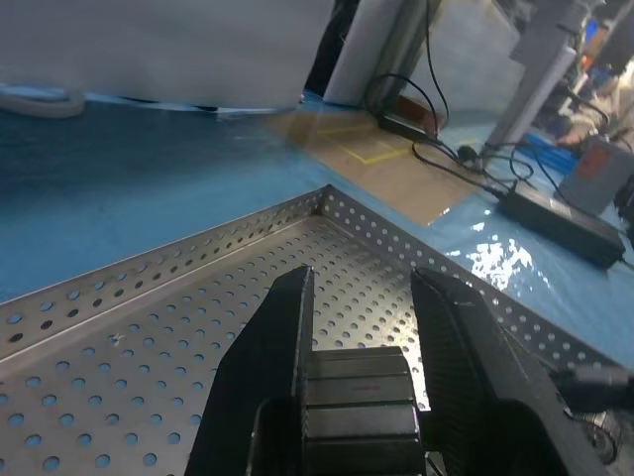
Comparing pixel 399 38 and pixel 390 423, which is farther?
pixel 399 38

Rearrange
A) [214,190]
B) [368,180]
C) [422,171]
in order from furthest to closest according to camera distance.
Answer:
[422,171] → [368,180] → [214,190]

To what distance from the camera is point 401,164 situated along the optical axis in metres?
0.712

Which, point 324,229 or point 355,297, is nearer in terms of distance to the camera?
point 355,297

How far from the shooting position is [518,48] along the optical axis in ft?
2.770

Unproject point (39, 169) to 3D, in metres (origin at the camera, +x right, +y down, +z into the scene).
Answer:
(-0.243, -0.064, 0.338)

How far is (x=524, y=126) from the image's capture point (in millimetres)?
792

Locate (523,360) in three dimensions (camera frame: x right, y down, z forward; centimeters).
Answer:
(3.4, 2.0, 6.4)

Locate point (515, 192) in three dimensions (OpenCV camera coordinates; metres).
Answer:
(0.350, -0.086, 0.680)

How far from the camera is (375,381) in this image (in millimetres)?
80

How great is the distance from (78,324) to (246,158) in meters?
0.322

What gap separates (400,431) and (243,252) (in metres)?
0.284

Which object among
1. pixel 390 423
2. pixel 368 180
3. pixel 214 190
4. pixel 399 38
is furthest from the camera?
pixel 399 38

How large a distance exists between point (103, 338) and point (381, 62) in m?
0.888

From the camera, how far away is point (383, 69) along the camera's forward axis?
925mm

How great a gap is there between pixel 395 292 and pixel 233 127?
365 mm

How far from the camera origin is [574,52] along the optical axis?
73.1 cm

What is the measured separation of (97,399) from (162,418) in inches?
1.36

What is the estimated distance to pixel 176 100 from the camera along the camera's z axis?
23.52 inches

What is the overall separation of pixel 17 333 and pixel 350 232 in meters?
0.309

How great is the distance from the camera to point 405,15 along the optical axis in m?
0.868

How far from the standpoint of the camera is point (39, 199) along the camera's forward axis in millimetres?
304

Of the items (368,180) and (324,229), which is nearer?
(324,229)
